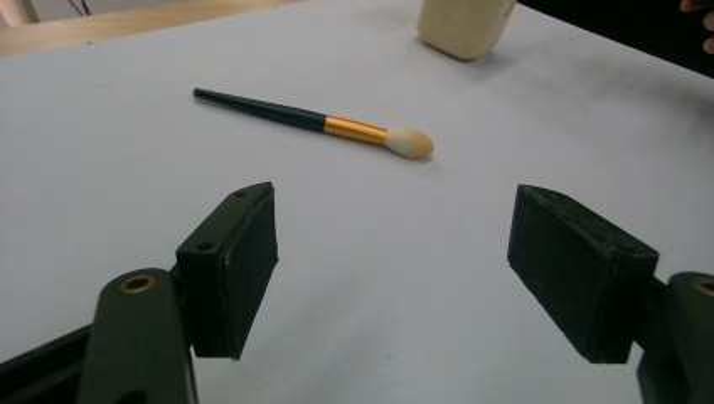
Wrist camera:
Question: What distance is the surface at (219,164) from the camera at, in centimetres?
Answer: 23.4cm.

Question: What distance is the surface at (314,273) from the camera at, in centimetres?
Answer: 19.2cm.

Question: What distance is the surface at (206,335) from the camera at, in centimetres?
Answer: 7.5cm.

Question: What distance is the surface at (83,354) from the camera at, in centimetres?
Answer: 6.4cm.

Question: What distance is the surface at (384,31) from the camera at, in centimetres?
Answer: 43.1cm.

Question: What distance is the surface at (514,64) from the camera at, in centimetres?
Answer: 42.6cm.

